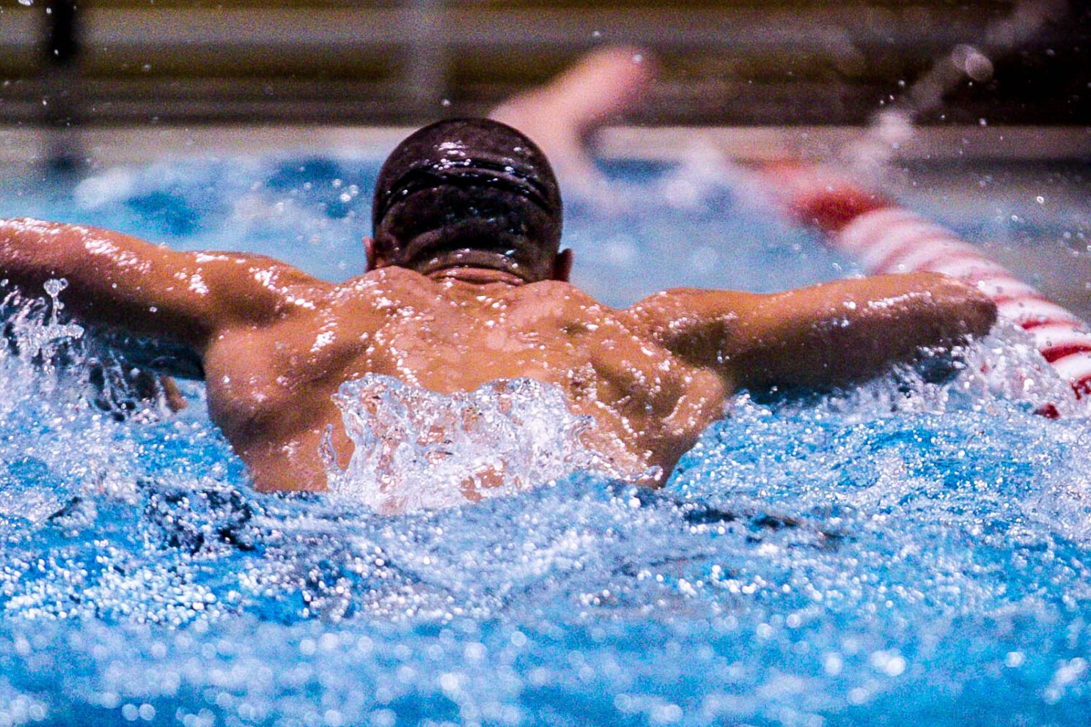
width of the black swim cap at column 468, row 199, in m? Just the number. 0.17
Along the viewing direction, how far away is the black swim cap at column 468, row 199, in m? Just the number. 2.14
